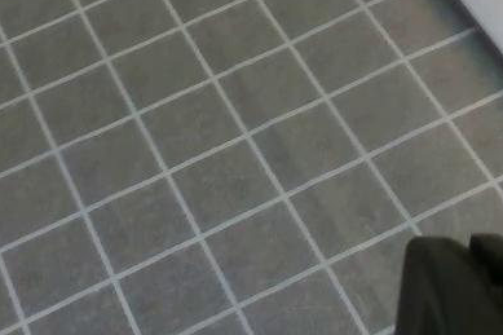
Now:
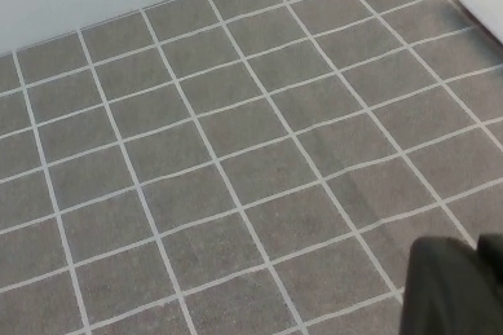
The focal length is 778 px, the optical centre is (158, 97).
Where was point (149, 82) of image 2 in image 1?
[51, 12]
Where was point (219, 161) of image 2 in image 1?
[139, 114]
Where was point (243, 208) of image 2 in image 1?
[170, 173]
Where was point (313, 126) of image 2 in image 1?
[234, 67]
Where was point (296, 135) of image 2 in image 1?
[218, 79]
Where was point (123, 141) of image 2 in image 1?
[32, 93]
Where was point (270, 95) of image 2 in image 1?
[186, 27]
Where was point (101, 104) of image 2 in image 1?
[1, 44]
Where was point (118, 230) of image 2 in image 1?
[41, 206]
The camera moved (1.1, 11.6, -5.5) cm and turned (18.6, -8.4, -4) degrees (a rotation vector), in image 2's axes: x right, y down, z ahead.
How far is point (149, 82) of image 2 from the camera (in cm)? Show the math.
Match in image 1: (51, 12)
Lens distortion: small
Corrected for the turn = (51, 12) rotated by (-18.6, 8.4, 4) degrees = (163, 264)
Parallax in y = 264 - 82 = 182 px
Pixels from centre = 264 - 97 = 167 px
Depth = (focal length · move down - pixels from centre · move ahead) / parallax = (778 · 11.6 - 167 · (-5.5)) / 182 = (9024.8 - (-918.5)) / 182 = 9943.3 / 182 = 54.6 cm
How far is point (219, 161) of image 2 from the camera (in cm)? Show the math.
Match in image 1: (139, 114)
Lens distortion: small
Corrected for the turn = (139, 114) rotated by (-18.6, 8.4, 4) degrees = (246, 382)
Parallax in y = 382 - 161 = 221 px
Pixels from centre = 382 - 97 = 285 px
Depth = (focal length · move down - pixels from centre · move ahead) / parallax = (778 · 11.6 - 285 · (-5.5)) / 221 = (9024.8 - (-1567.5)) / 221 = 10592.3 / 221 = 47.9 cm
